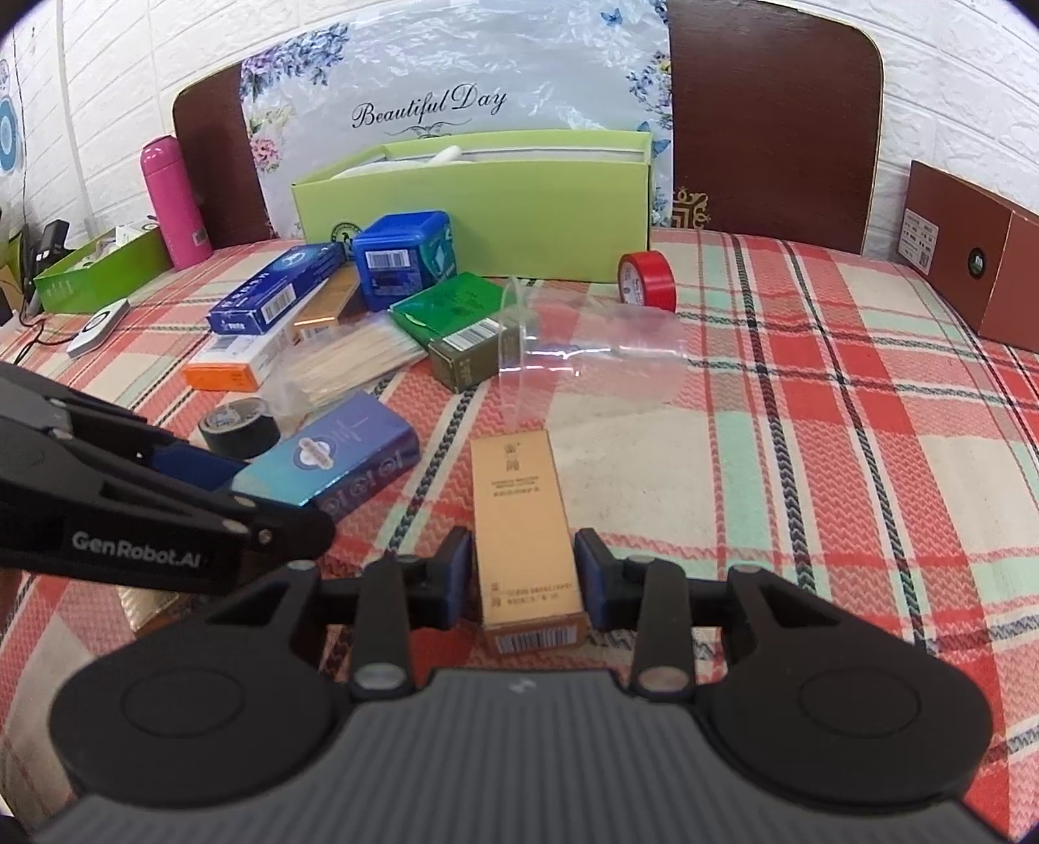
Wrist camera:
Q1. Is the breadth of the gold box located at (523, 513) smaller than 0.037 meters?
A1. yes

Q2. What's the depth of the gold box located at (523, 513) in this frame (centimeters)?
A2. 14.0 centimeters

